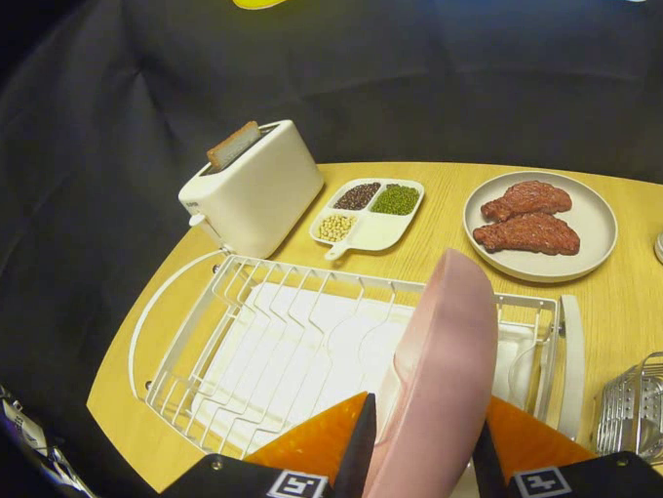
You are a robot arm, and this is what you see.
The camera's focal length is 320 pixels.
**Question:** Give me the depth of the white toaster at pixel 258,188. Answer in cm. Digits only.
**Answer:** 47.4

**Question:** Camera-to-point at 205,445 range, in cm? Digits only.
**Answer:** 28.2

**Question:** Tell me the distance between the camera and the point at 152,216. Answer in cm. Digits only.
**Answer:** 91.3

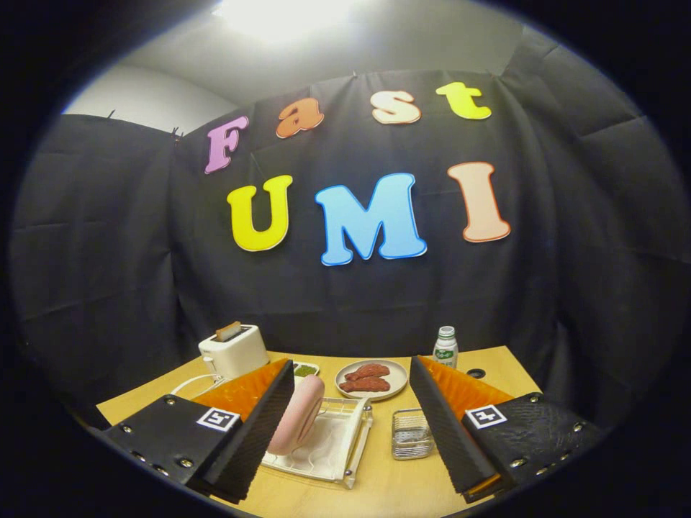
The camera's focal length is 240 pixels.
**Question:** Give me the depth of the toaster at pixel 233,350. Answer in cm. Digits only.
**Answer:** 58.5

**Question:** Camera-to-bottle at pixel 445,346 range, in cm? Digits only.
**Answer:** 44.3

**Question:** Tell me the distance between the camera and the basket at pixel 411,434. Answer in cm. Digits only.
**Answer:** 29.7

